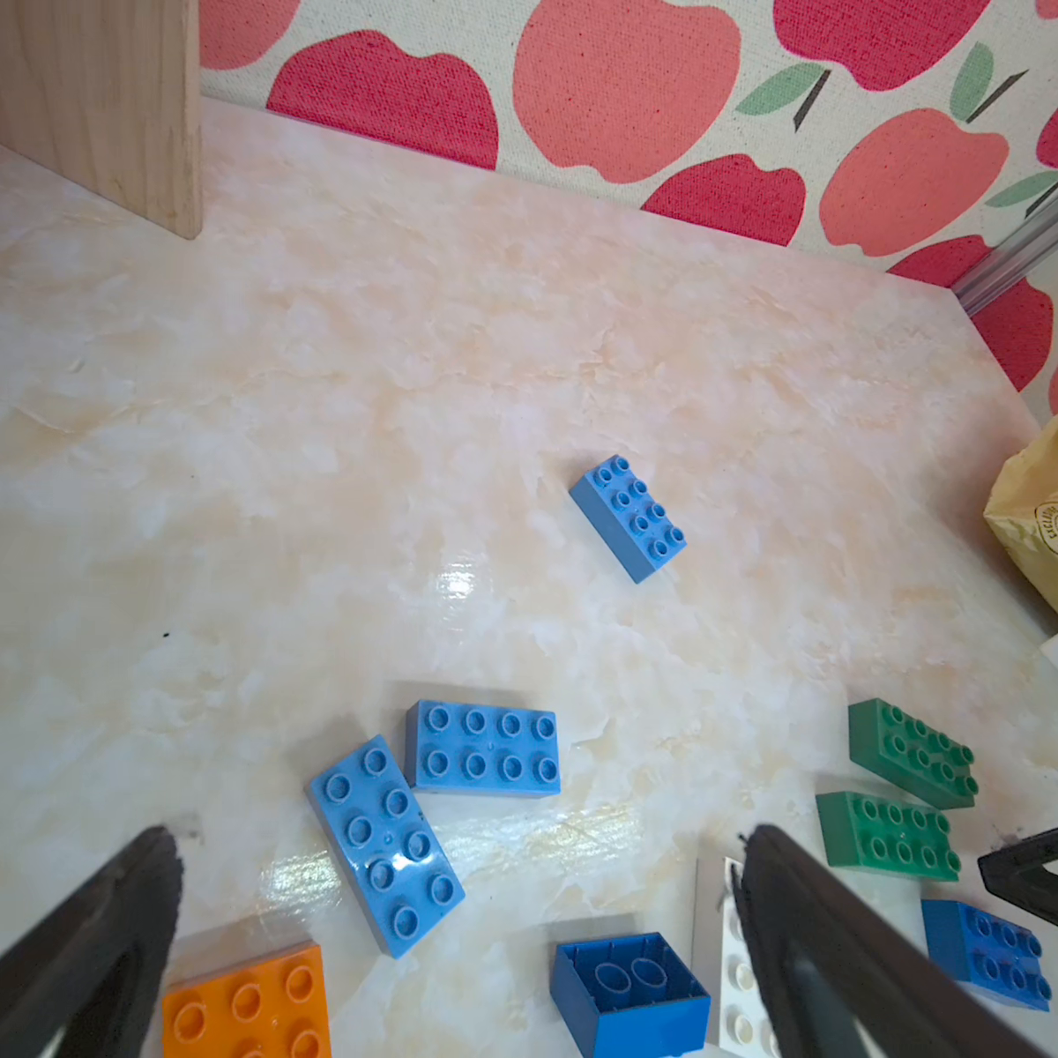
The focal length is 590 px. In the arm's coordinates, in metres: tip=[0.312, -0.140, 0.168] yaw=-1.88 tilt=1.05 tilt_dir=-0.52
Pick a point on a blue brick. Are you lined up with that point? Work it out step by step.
Blue brick: pixel (373, 821)
Spot straight below the gripper: (325, 878)
Error right in the picture ≈ 0.013 m
Error up in the picture ≈ 0.017 m
Picture right, in the arm's axes = (cos(yaw), sin(yaw)) = (cos(-1.88), sin(-1.88)) = (-0.304, -0.953)
Picture up, in the arm's axes = (-sin(yaw), cos(yaw)) = (0.953, -0.304)
Move = error right × picture right + error up × picture up = 0.013 × (-0.304, -0.953) + 0.017 × (0.953, -0.304) = (0.012, -0.018) m
Target = tip + move = (0.312, -0.140) + (0.012, -0.018) = (0.324, -0.158) m
Distance to move = √(0.012² + (-0.018)²) = 0.022 m
Lined up (within 0.02 m)? 0.022 ≥ 0.02, so no
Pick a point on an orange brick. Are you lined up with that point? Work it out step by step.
Orange brick: pixel (256, 1011)
Spot straight below the gripper: (325, 878)
Error right in the picture ≈ -0.020 m
Error up in the picture ≈ -0.035 m
Picture right, in the arm's axes = (cos(yaw), sin(yaw)) = (cos(-1.88), sin(-1.88)) = (-0.304, -0.953)
Picture up, in the arm's axes = (-sin(yaw), cos(yaw)) = (0.953, -0.304)
Move = error right × picture right + error up × picture up = -0.020 × (-0.304, -0.953) + (-0.035) × (0.953, -0.304) = (-0.027, 0.030) m
Target = tip + move = (0.312, -0.140) + (-0.027, 0.030) = (0.285, -0.110) m
Distance to move = √((-0.027)² + 0.030²) = 0.040 m
Lined up (within 0.02 m)? 0.040 ≥ 0.02, so no
